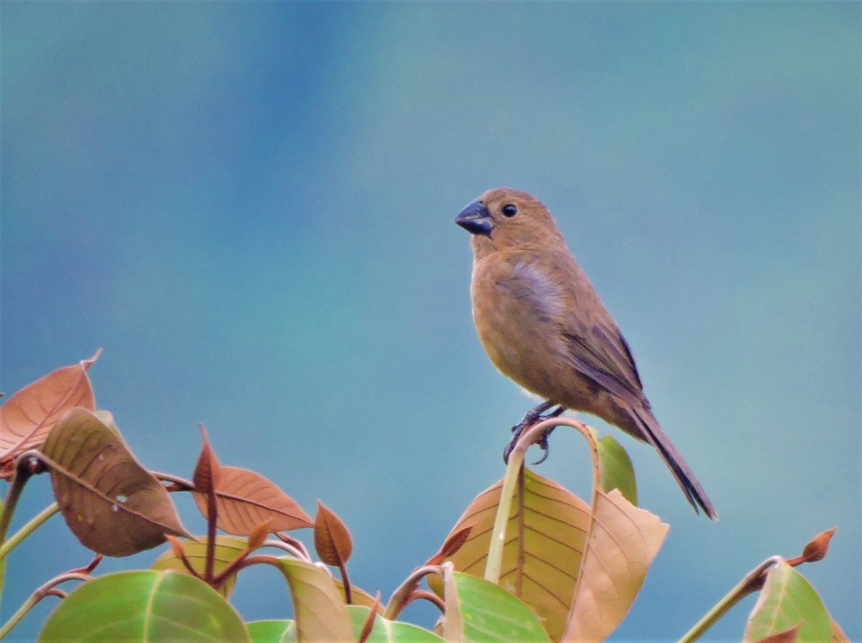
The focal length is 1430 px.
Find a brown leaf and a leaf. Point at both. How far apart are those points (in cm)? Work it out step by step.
Brown leaf: at (105, 488), depth ≈ 42.7 cm
Leaf: at (144, 612), depth ≈ 41.9 cm
Difference across the image ≈ 3.8 cm
Depth difference = 42.7 - 41.9 = 0.8 cm
Distance = sqrt(difference across the image^2 + depth difference^2) = sqrt(3.8^2 + 0.8^2) = 3.9 cm
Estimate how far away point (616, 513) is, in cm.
48.2
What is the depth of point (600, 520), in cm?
48.4
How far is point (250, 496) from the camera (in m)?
0.465
